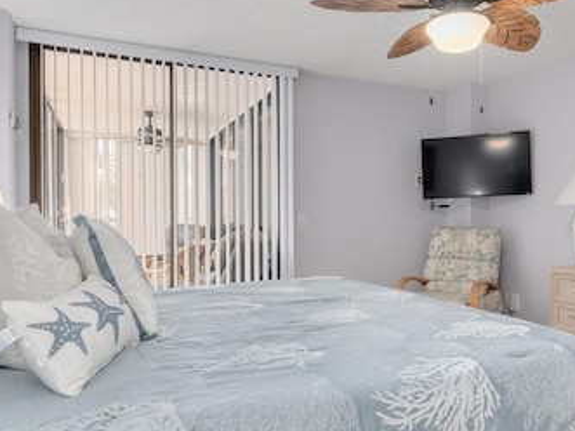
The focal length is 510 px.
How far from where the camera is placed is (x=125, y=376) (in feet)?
4.63

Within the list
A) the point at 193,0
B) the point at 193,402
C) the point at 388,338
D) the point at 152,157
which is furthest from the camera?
the point at 152,157

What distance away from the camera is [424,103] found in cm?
520

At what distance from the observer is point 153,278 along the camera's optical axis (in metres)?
4.37

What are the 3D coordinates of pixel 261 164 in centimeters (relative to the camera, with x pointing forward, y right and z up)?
(469, -20, 46)

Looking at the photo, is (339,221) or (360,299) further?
(339,221)

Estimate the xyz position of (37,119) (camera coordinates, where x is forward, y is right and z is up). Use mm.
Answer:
(4111, -1769, 700)

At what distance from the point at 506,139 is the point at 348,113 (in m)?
1.51

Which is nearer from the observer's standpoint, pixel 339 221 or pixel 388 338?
pixel 388 338

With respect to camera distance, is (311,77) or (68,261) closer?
(68,261)

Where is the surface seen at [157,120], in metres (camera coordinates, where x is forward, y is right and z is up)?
(4.46, -1.02, 0.77)

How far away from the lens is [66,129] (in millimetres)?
4592

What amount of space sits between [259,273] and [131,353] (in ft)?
9.98

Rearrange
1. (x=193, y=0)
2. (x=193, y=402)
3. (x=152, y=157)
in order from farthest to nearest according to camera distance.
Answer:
(x=152, y=157) > (x=193, y=0) > (x=193, y=402)

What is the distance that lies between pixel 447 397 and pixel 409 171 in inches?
161

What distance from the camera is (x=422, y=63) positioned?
431 centimetres

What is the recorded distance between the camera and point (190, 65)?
14.4 feet

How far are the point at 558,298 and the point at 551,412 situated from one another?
2.54 meters

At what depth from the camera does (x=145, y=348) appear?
1.70 metres

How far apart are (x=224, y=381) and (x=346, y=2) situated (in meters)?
1.67

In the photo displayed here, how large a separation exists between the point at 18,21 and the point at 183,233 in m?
1.84

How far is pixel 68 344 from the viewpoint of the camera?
4.39 ft

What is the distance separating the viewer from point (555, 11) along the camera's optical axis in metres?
3.08
